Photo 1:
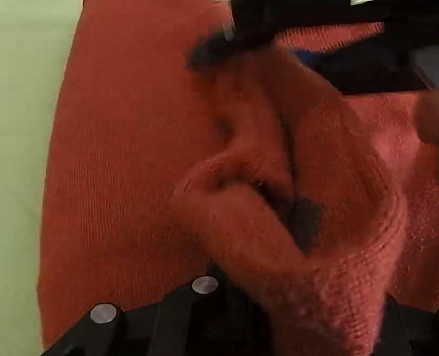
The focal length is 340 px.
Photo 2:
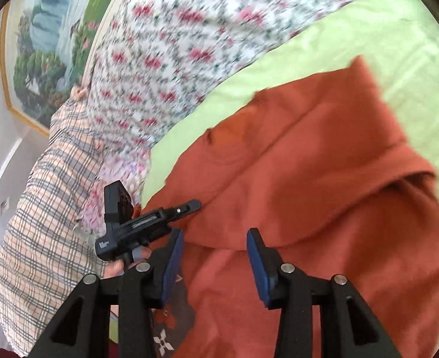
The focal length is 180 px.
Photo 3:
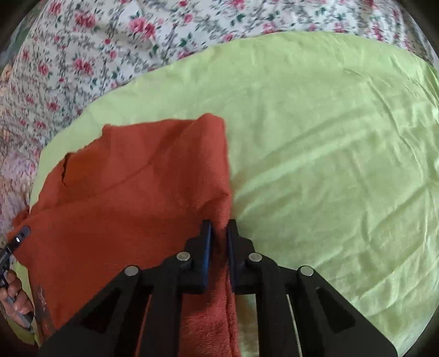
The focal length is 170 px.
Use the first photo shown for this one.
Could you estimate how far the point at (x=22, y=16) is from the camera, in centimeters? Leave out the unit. 29.5
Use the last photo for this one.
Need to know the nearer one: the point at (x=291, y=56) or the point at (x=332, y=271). point at (x=332, y=271)
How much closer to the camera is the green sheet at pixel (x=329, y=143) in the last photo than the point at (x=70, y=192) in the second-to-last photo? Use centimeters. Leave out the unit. 41.5
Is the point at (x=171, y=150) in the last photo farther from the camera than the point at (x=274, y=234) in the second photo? no
